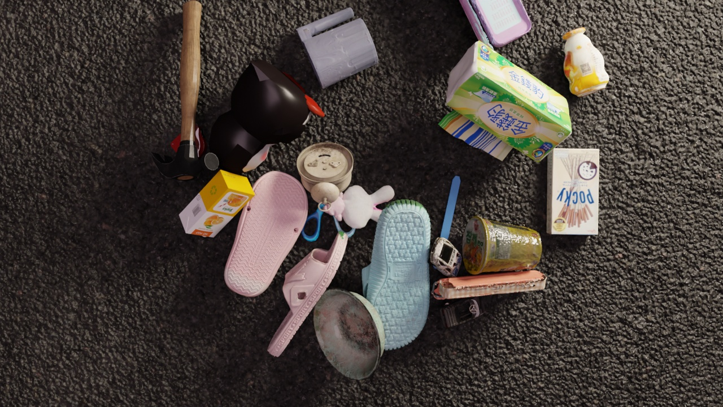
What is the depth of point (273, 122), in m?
0.77
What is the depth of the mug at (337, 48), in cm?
87.0
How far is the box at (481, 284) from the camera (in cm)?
86.9
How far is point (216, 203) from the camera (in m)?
0.84
